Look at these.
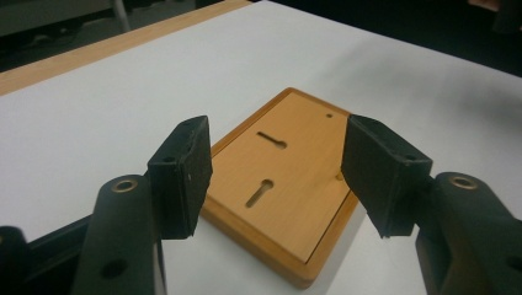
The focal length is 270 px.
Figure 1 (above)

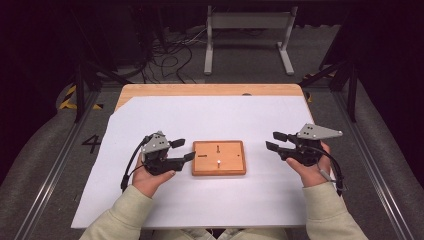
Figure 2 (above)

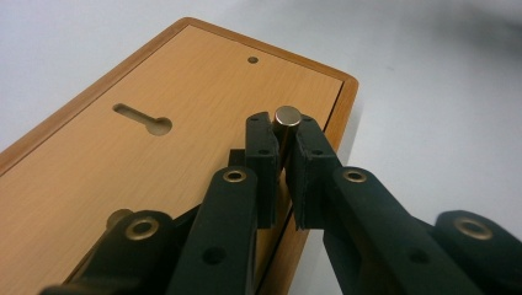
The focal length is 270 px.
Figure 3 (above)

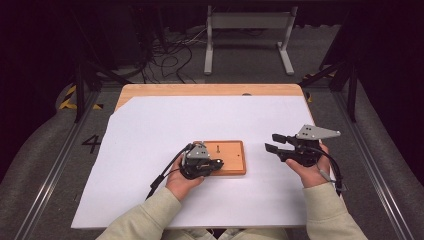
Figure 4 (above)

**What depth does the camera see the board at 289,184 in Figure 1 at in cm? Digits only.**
21.2

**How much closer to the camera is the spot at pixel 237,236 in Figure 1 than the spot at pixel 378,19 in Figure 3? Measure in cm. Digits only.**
6.8

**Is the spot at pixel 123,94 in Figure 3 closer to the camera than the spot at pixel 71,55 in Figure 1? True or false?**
True

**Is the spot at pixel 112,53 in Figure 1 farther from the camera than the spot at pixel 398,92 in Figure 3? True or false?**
True

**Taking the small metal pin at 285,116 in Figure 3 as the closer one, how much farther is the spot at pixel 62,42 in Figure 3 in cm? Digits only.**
8.5

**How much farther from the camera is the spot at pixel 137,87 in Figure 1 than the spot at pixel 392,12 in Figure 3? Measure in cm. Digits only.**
5.1

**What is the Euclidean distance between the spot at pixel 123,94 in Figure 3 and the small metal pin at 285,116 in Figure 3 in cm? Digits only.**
9.2

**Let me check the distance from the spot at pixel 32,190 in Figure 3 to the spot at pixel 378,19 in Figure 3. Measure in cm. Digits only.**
28.8

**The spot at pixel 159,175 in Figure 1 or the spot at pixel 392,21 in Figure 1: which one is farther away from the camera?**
spot at pixel 392,21 in Figure 1

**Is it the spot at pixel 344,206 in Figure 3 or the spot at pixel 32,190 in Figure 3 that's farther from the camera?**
spot at pixel 32,190 in Figure 3

